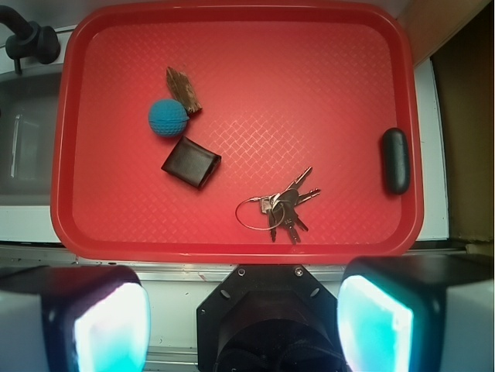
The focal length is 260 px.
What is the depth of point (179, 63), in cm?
30.7
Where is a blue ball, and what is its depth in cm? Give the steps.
Pixel: (167, 116)
Edge pixels: (159, 101), (176, 135)
Size in pixels = sqrt((176 - 159)^2 + (135 - 101)^2) = 38 px
Physical size ≈ 4.0 cm
Distance from the camera = focal length * physical size / size in pixels = 260 * 4.0 / 38 = 27.4 cm
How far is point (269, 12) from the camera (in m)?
0.300
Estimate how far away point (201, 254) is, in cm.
27.3
